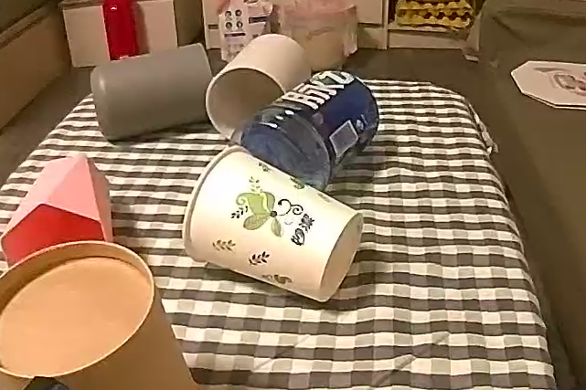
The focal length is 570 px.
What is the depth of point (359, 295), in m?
0.315
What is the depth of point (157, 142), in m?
0.472
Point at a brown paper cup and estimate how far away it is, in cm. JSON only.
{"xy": [78, 315], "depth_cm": 19.6}
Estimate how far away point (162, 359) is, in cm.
19.8
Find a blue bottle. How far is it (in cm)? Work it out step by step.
Pixel: (312, 130)
Edges: (282, 96), (349, 158)
Apparent size = √((349 − 282)² + (158 − 96)²) = 91 px
True size ≈ 6.2 cm
Distance from the camera = focal length × true size ÷ apparent size = 570 × 6.2 ÷ 91 = 38.8 cm
